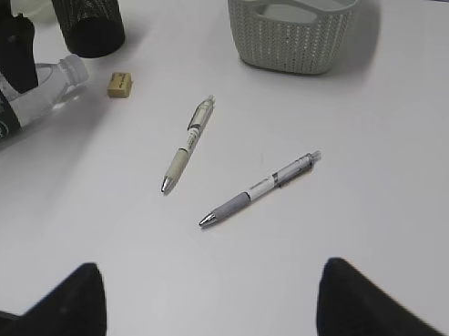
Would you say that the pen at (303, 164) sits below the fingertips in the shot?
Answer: no
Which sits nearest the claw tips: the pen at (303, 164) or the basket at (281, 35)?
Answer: pen
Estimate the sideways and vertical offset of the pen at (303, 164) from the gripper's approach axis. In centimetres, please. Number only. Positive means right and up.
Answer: 9, -7
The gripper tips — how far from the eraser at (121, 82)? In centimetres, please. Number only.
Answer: 44
